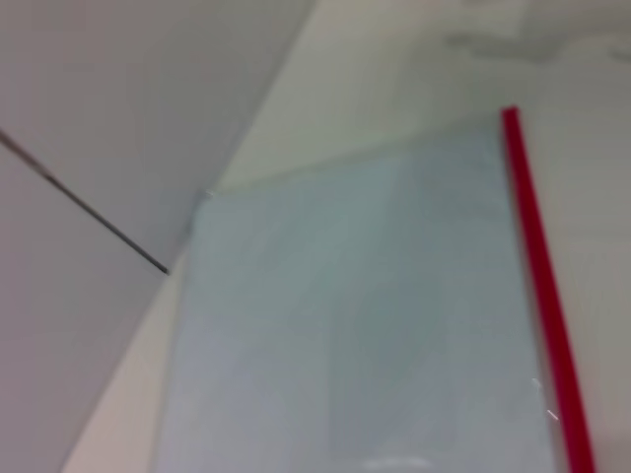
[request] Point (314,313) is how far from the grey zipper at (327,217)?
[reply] not in this picture
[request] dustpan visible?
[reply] no
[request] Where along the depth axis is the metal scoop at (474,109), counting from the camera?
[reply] not in frame
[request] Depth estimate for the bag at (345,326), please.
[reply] 33.1cm
